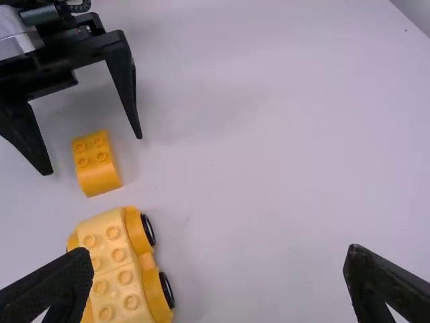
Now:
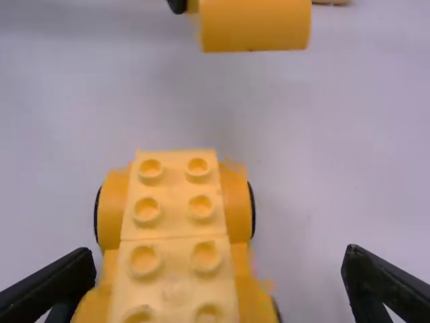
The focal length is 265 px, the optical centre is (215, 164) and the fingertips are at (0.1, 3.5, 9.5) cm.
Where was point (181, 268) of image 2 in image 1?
[114, 284]
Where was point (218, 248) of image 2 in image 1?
[129, 270]
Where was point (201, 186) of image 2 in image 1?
[116, 240]
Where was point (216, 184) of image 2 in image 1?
[123, 236]
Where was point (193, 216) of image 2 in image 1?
[115, 259]
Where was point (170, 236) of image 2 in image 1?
[107, 271]
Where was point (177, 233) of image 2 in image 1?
[110, 269]
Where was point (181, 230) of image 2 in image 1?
[112, 267]
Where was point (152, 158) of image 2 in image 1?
[87, 235]
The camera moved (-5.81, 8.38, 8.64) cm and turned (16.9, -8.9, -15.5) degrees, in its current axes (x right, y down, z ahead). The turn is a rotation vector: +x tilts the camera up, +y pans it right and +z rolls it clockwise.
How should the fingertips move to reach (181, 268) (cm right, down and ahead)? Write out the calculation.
Match in image 1: (114, 284)
Lens distortion: small
Without the rotation = (114, 284) rotated by (-16.9, 8.9, 15.5) degrees = (103, 351)
Disparity in y = 351 - 268 = 83 px
Pixels from centre = 351 - 164 = 187 px
Depth = (focal length * move down - pixels from centre * move ahead) / disparity = (265 * 8.38 - 187 * 8.64) / 83 = (2220.7 - 1615.68) / 83 = 605.02 / 83 = 7.3 cm
Right of the camera = (x - centre x) * depth / focal length = (181 - 215) * 7.3 / 265 = -0.9 cm
Down from the camera = (y - centre y) * depth / focal length = (268 - 164) * 7.3 / 265 = 2.9 cm
From the fingertips = (right, down, depth) - fingertips = (-0.9, 2.9, 7.3) - (0.1, 3.5, 9.5) = (-1.0, -0.6, -2.2) cm
Between the fingers? maybe
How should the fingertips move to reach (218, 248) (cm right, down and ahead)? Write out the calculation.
Match in image 1: (129, 270)
Lens distortion: small
Without the rotation = (129, 270) rotated by (-16.9, 8.9, 15.5) degrees = (123, 340)
Disparity in x = 123 - 218 = -95 px
Pixels from centre = 123 - 215 = -92 px
Depth = (focal length * move right - pixels from centre * move ahead) / disparity = (265 * (-5.81) - (-92) * 8.64) / (-95) = (-1539.65 - (-794.88)) / (-95) = -744.77 / (-95) = 7.8 cm
Right of the camera = (x - centre x) * depth / focal length = (218 - 215) * 7.8 / 265 = 0.1 cm
Down from the camera = (y - centre y) * depth / focal length = (248 - 164) * 7.8 / 265 = 2.5 cm
From the fingertips = (right, down, depth) - fingertips = (0.1, 2.5, 7.8) - (0.1, 3.5, 9.5) = (0.0, -1.0, -1.7) cm
Between the fingers? maybe
